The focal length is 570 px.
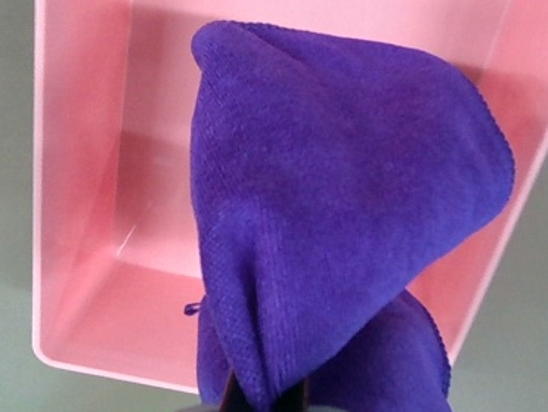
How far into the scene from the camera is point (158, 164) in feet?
1.30

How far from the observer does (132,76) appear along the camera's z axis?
1.209ft

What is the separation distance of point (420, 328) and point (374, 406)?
0.122 ft

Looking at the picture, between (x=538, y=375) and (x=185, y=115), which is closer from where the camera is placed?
(x=185, y=115)

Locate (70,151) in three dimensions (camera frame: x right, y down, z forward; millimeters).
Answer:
(-112, -30, 320)

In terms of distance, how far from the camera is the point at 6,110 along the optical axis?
0.39 meters

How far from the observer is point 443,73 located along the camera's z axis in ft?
0.60

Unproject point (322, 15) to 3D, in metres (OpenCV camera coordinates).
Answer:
(0.029, -0.115, 0.337)

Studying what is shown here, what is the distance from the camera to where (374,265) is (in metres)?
0.14

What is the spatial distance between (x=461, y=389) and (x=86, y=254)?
31.6cm

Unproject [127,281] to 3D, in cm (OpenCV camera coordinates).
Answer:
(-10.5, 5.4, 42.3)

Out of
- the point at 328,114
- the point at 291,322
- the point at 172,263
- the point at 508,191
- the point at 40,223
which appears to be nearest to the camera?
the point at 291,322

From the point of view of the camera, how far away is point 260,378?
124mm

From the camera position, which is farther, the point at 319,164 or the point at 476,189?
the point at 476,189

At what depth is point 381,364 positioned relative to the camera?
0.16 metres

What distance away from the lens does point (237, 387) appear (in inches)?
5.44

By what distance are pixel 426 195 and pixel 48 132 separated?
0.677 feet

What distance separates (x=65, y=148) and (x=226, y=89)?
186mm

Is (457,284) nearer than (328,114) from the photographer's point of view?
No

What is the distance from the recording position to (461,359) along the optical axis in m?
0.46

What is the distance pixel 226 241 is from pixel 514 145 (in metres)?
0.22

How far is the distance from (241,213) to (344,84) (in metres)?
0.07

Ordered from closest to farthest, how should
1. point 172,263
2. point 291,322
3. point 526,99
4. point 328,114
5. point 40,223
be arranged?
point 291,322, point 328,114, point 526,99, point 40,223, point 172,263
